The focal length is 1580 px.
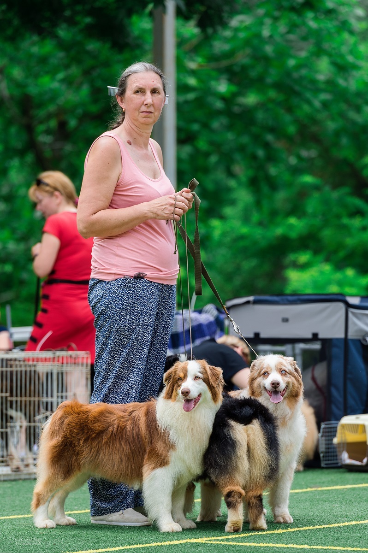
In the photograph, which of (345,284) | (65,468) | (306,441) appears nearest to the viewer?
(65,468)

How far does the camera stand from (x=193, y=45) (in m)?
28.0

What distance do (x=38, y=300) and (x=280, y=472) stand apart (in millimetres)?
7179

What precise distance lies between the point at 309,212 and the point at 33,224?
12790mm

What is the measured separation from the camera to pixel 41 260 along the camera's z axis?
12312 millimetres

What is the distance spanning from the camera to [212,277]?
5116 cm

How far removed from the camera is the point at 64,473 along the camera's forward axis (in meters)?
7.89

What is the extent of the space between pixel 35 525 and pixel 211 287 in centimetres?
171

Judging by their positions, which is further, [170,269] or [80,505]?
[80,505]

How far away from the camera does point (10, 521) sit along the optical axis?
8414 mm

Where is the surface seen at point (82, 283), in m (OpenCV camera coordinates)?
(-0.80, 0.06, 12.52)

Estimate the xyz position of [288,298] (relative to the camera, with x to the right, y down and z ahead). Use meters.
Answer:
(0.92, 0.20, 13.81)

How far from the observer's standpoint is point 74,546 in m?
6.78

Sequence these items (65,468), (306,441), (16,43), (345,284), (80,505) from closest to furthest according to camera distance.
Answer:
(65,468), (80,505), (306,441), (16,43), (345,284)

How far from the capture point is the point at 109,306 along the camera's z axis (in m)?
8.08

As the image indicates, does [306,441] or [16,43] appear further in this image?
[16,43]

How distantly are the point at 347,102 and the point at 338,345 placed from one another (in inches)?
698

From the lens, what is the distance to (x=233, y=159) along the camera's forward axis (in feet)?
92.7

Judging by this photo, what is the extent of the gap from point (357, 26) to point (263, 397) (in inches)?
789

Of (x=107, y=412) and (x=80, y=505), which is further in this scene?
(x=80, y=505)

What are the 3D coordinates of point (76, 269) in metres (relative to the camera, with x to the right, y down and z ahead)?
(-0.84, -0.05, 12.41)

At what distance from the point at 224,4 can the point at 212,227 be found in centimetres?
1571

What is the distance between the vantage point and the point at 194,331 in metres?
14.4
